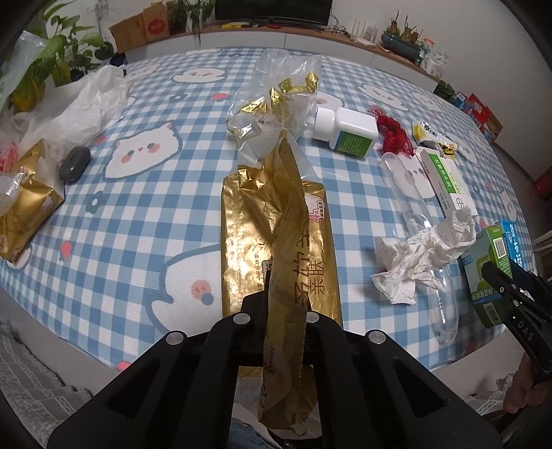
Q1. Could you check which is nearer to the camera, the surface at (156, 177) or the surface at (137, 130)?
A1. The surface at (156, 177).

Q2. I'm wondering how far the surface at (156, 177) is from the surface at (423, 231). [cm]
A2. Roughly 25.2 cm.

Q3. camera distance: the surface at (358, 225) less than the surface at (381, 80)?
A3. Yes.

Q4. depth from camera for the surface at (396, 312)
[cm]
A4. Roughly 14.9 cm.

